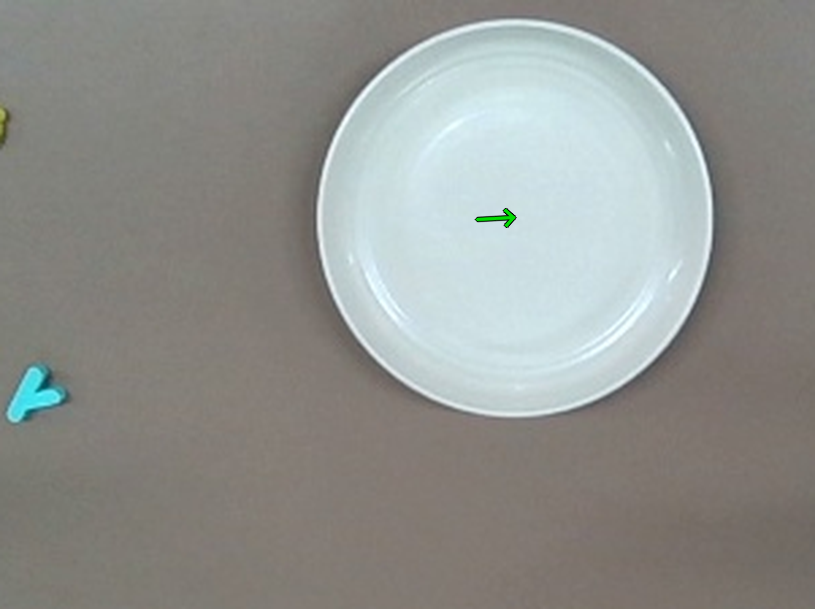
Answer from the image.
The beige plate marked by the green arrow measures 0.198m across.
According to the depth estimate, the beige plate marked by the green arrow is 0.543m from the camera.
